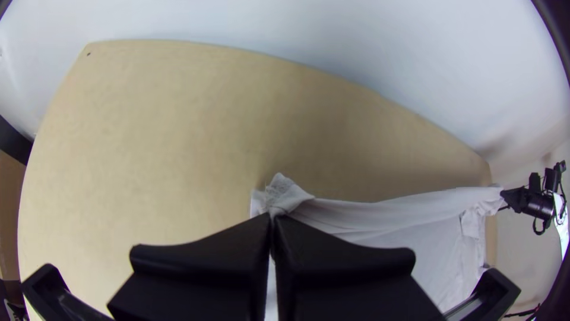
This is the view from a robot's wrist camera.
Identify the one closer to the camera: point (444, 149) or point (367, 164). -> point (367, 164)
Could you estimate how far point (167, 196) is from the camera? -> 6.2 inches
Check whether point (162, 166) lies at a greater depth than point (347, 157). True or false? -> false
the depth at point (200, 132)? -> 7.2 inches
How far back from the lens is point (203, 151)? -> 7.1 inches
